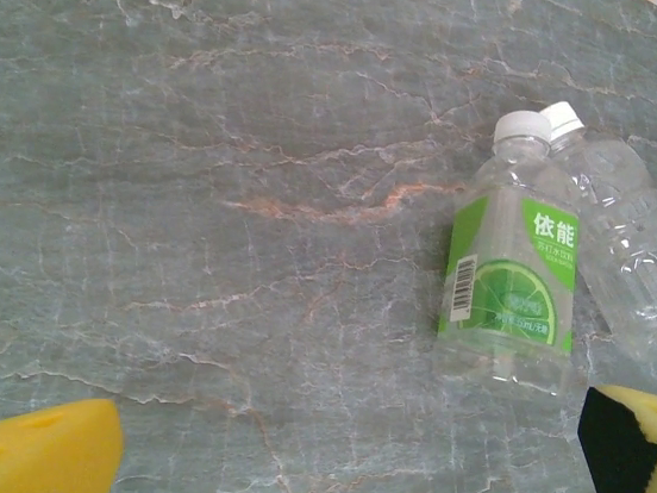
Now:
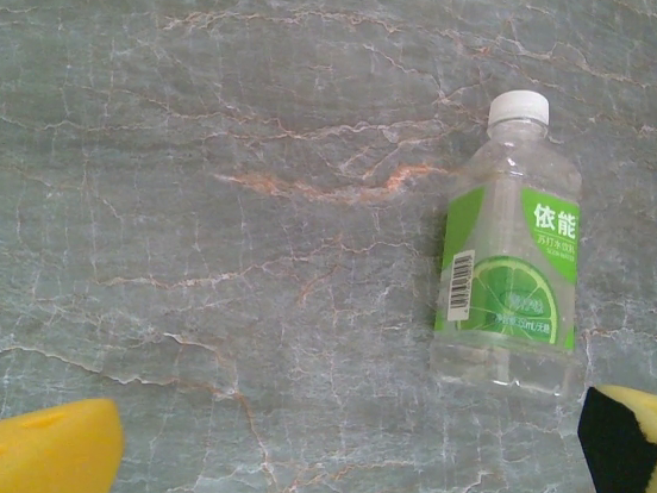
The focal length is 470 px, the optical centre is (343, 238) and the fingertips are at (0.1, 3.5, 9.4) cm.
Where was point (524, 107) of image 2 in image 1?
[527, 126]
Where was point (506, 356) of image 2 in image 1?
[508, 359]
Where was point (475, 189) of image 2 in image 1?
[479, 200]
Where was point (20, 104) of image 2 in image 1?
[40, 144]
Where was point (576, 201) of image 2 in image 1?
[575, 213]
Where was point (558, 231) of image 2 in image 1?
[557, 239]
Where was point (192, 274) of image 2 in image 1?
[204, 296]
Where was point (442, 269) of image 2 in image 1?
[446, 275]
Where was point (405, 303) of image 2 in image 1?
[408, 316]
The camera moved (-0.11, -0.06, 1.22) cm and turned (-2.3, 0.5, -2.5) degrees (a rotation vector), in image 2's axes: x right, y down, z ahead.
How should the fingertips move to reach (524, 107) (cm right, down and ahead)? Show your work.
Match in image 1: (527, 126)
Lens distortion: small
Without the rotation = (527, 126) rotated by (2.3, -0.5, 2.5) degrees = (529, 114)
Disparity in y = 114 - 107 = 7 px, too small to triangulate
Estimated depth ~ 25.3 cm
Right of the camera = (x - centre x) * depth / focal length = (524 - 343) * 25.3 / 470 = 9.7 cm
Down from the camera = (y - centre y) * depth / focal length = (107 - 238) * 25.3 / 470 = -7.1 cm
Offset = (right, down, depth) - fingertips = (9.7, -7.1, 25.3) - (0.1, 3.5, 9.4) = (9.6, -10.6, 15.9) cm
If I closed now, would that point be between the fingertips? no
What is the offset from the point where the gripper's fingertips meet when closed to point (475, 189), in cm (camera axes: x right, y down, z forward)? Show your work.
Match in image 1: (479, 200)
Lens distortion: small
Without the rotation = (479, 200) rotated by (2.3, -0.5, 2.5) degrees = (477, 187)
Disparity in x = 477 - 475 = 2 px, too small to triangulate
Estimated depth ~ 23.9 cm
Right of the camera = (x - centre x) * depth / focal length = (475 - 343) * 23.9 / 470 = 6.7 cm
Down from the camera = (y - centre y) * depth / focal length = (189 - 238) * 23.9 / 470 = -2.5 cm
Offset = (right, down, depth) - fingertips = (6.7, -2.5, 23.9) - (0.1, 3.5, 9.4) = (6.6, -6.0, 14.5) cm
If I closed now, would that point be between the fingertips? no
